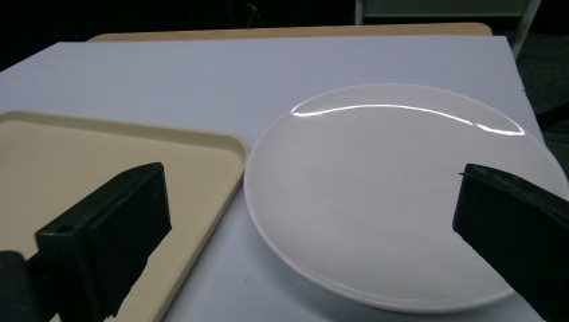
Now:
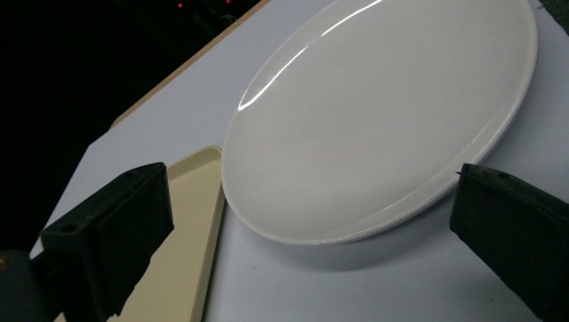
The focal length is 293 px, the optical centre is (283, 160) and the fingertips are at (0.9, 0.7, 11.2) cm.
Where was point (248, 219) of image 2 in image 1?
[262, 226]
